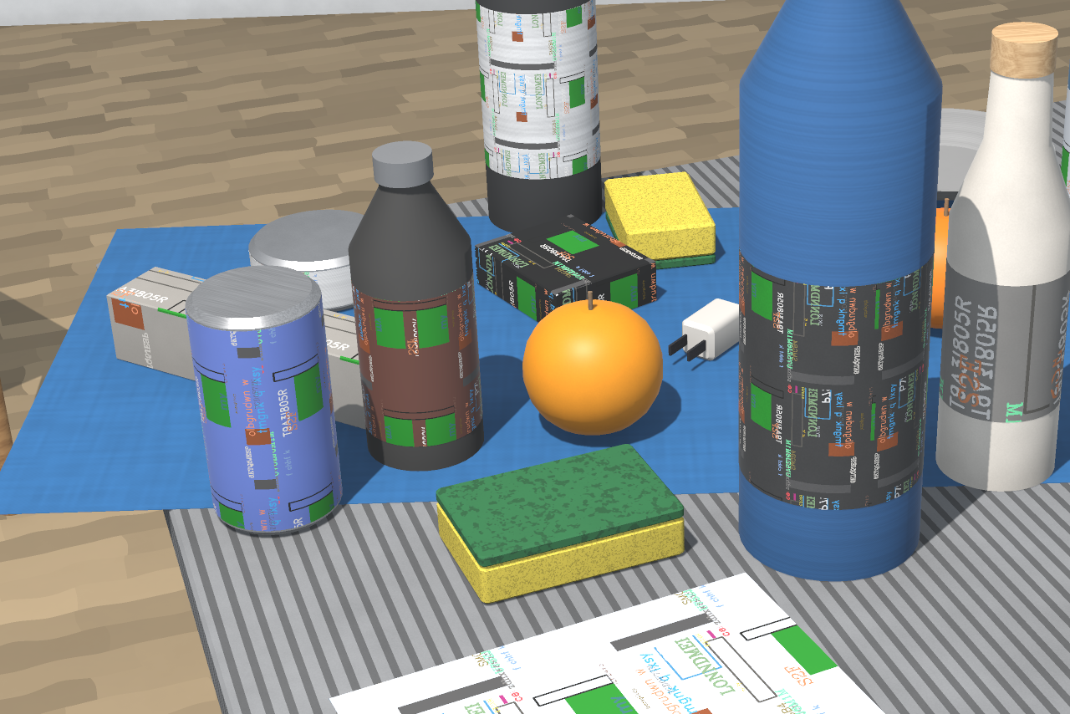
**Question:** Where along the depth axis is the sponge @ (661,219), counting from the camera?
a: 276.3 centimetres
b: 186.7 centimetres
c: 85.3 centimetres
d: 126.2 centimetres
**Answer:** d

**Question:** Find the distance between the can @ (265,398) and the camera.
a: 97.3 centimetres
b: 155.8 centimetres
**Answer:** a

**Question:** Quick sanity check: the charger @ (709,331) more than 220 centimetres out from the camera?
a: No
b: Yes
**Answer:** a

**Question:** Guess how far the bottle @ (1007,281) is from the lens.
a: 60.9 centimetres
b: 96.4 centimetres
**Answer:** b

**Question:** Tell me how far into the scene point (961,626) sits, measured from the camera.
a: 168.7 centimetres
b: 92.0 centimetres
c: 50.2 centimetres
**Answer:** b

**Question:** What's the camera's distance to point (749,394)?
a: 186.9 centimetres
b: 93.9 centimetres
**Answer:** b

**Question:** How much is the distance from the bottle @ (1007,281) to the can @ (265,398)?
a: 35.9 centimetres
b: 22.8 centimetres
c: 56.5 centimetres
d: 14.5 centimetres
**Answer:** a

